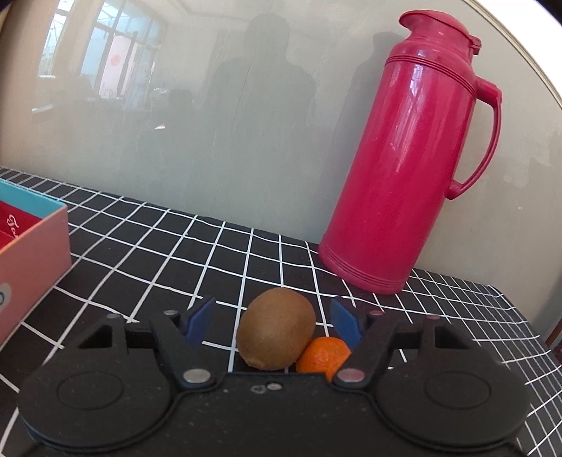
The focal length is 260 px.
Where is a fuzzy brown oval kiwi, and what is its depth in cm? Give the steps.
Position in the image: (276, 334)
Opposite edges: (245, 311), (303, 348)
Size in pixels = sqrt((303 - 245)^2 + (348 - 311)^2) = 69 px
Actual size: about 4.3 cm
Depth = focal length * actual size / size in pixels = 260 * 4.3 / 69 = 16.2 cm
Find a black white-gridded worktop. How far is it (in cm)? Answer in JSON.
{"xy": [158, 246], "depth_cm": 25.2}
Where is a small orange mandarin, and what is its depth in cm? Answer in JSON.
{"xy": [323, 355], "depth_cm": 14.7}
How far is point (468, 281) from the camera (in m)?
0.452
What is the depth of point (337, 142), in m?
0.346
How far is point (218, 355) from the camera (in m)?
0.161
